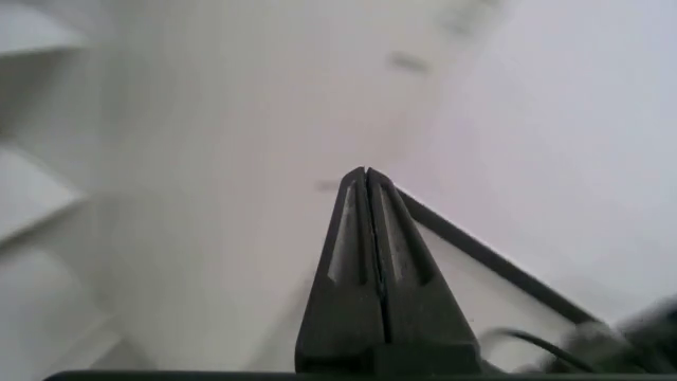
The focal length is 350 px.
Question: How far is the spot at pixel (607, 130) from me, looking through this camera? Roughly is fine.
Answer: Around 0.37 metres.

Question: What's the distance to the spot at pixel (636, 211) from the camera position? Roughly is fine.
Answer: Around 0.39 metres.

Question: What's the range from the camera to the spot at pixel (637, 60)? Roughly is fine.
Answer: Roughly 0.35 metres.

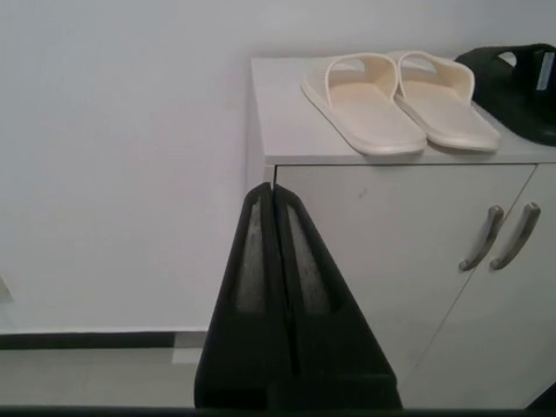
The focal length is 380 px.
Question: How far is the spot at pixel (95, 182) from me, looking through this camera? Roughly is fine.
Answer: Around 0.53 metres.

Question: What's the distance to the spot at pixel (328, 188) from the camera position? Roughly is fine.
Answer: Around 0.29 metres.

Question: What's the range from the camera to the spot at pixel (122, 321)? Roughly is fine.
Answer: Roughly 0.73 metres.

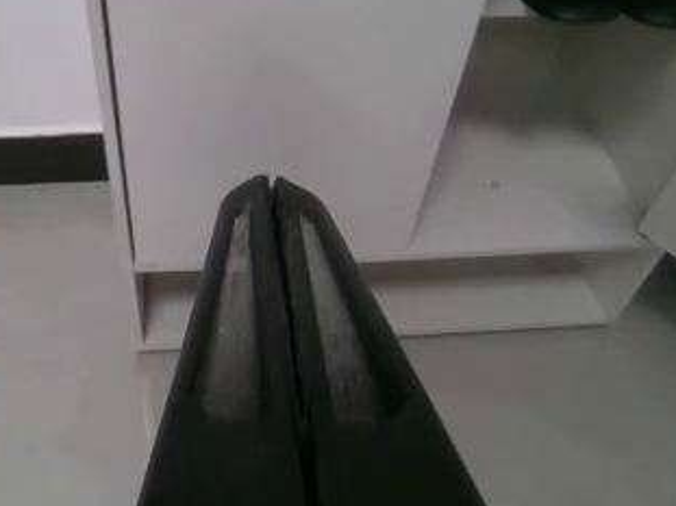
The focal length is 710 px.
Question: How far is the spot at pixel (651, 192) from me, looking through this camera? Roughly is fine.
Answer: Around 0.58 metres.

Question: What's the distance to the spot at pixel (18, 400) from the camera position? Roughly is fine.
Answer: Around 0.53 metres.

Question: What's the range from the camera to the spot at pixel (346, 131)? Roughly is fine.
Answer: Roughly 0.43 metres.

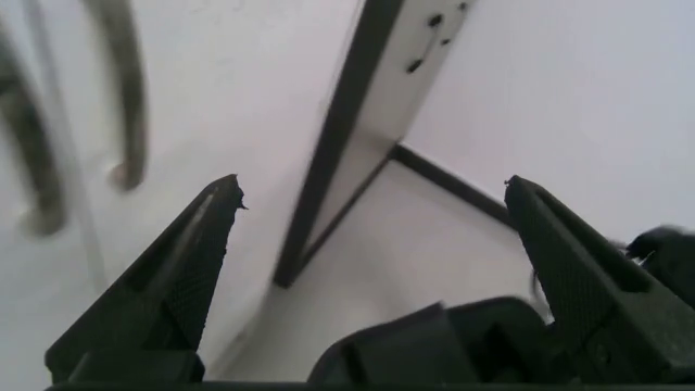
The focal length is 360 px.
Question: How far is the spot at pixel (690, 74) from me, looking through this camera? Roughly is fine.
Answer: Around 0.69 metres.

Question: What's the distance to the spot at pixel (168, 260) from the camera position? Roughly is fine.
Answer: Around 0.08 metres.

